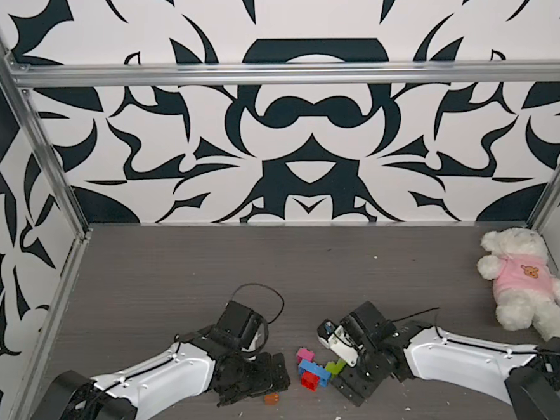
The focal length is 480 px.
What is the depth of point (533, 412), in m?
0.489
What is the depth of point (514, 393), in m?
0.500
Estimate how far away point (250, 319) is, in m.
0.754
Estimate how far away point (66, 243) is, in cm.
123.6
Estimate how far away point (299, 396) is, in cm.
94.0
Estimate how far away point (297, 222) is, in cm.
125.7
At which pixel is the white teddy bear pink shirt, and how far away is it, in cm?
(529, 292), 100.2 cm
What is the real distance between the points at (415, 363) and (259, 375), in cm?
28.0
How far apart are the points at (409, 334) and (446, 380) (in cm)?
8.8
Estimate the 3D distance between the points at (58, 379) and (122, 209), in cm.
80.6
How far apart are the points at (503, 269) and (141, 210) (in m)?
0.876
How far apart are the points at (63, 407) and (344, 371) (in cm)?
50.0
